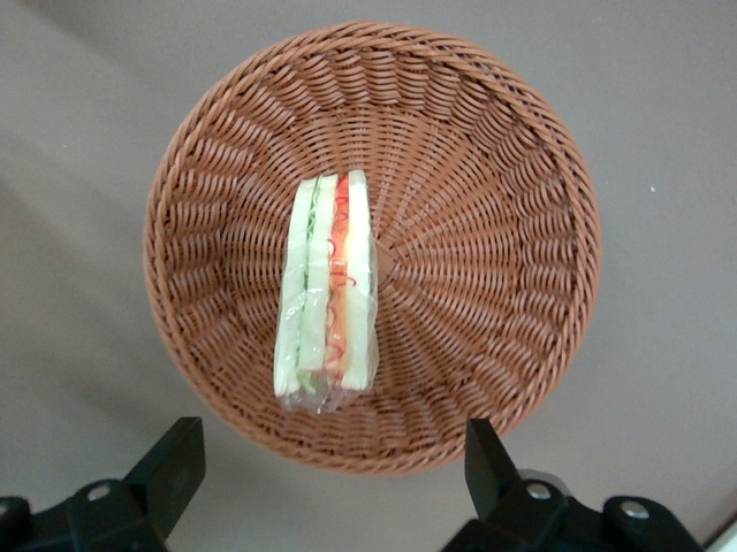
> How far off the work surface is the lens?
336 millimeters.
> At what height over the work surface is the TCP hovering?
185 millimeters.
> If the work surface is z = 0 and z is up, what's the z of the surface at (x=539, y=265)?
28 millimeters.
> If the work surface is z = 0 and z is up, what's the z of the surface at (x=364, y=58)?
42 millimeters.
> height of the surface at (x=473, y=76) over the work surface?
55 millimeters.
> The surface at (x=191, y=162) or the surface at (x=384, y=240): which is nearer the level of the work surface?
The surface at (x=384, y=240).
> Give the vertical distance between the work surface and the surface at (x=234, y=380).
35 millimeters.
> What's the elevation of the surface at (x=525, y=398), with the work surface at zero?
58 millimeters.
